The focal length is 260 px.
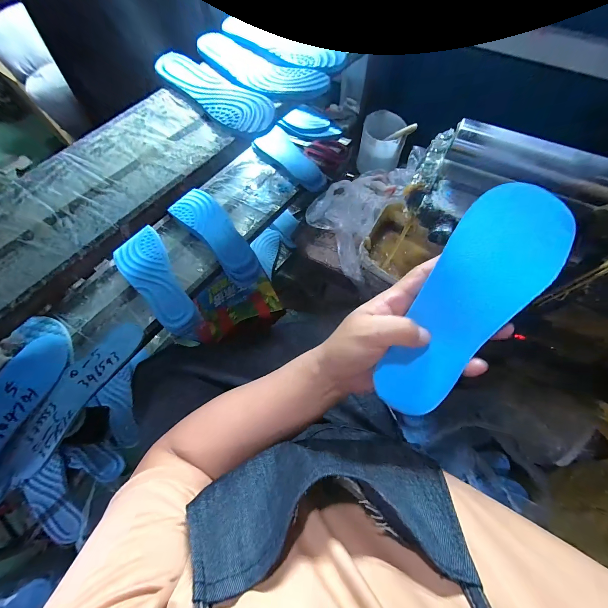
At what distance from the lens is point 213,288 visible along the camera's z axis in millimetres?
561

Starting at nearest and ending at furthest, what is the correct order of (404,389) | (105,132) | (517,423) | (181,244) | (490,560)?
(490,560) → (404,389) → (105,132) → (181,244) → (517,423)

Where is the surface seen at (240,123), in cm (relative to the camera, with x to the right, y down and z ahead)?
(-9.5, -26.7, 38.9)

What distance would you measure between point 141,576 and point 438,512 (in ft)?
0.672

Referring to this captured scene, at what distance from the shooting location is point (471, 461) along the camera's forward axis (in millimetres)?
634

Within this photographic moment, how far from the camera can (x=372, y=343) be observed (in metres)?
0.236

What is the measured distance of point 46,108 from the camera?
0.748 m

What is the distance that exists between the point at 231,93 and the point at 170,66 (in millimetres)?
120

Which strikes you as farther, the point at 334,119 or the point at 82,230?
the point at 334,119

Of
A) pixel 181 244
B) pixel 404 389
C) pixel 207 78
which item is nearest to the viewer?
pixel 404 389

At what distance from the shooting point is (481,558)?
0.540ft

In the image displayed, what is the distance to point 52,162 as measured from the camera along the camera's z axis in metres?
0.373

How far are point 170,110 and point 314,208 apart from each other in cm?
28.2

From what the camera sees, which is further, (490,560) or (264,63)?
(264,63)

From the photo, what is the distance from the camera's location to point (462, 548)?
166mm

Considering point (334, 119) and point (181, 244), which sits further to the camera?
point (334, 119)

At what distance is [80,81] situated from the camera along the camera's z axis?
0.683 metres

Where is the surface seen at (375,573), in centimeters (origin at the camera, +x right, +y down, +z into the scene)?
(4.4, 16.6, 16.2)

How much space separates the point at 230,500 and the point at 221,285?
0.431 metres

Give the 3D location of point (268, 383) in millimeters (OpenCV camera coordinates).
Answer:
(-39, 87, 289)

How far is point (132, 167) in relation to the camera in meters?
0.381

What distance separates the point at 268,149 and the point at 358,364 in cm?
58.6

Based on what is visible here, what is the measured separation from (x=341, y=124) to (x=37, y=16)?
2.295ft
